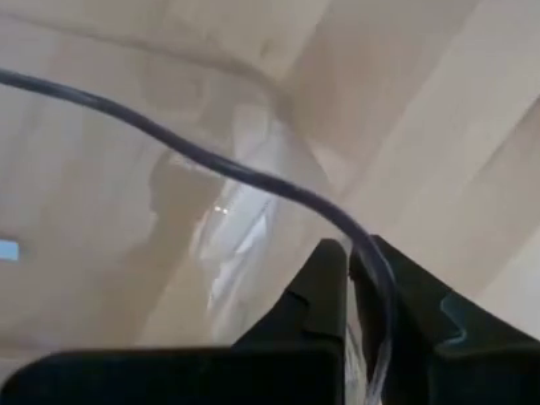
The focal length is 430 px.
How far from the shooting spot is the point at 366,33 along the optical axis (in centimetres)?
15.4

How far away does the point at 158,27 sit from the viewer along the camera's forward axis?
0.151m

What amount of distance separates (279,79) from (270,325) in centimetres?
11.5

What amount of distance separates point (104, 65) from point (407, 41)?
11.0 cm

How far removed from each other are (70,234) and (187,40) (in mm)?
93

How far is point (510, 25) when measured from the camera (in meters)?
0.154

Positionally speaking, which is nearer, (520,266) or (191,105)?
(191,105)

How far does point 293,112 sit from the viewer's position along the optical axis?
167mm

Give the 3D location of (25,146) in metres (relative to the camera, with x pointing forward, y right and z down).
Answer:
(0.169, -0.090, -0.021)

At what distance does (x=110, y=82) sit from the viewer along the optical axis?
15.9cm

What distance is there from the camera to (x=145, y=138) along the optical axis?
0.169 meters

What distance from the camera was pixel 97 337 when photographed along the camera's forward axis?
8.36 inches

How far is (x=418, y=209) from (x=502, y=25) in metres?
0.081

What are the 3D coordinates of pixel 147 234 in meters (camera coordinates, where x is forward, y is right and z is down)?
(0.188, -0.050, 0.013)

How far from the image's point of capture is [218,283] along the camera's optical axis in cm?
20.4

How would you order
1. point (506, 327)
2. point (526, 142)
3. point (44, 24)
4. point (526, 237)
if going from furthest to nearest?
1. point (526, 237)
2. point (526, 142)
3. point (44, 24)
4. point (506, 327)

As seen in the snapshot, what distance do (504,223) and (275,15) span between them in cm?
14.0

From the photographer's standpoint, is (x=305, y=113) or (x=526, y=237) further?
(x=526, y=237)

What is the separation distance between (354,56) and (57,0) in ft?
0.335

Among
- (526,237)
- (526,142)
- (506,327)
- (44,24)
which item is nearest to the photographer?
(506,327)

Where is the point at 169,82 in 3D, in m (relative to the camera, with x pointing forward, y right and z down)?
(0.160, -0.036, -0.043)

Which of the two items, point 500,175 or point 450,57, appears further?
point 500,175

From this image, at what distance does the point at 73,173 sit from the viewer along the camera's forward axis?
0.572 ft
